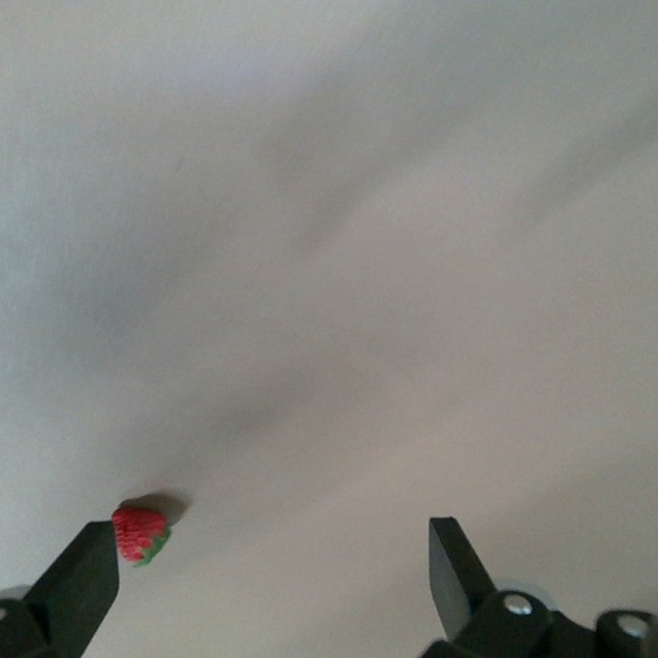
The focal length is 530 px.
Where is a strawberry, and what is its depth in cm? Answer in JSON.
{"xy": [139, 532], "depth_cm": 32.1}
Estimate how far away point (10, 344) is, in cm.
26.7
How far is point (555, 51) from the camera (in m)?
0.22
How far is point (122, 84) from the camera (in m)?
0.21
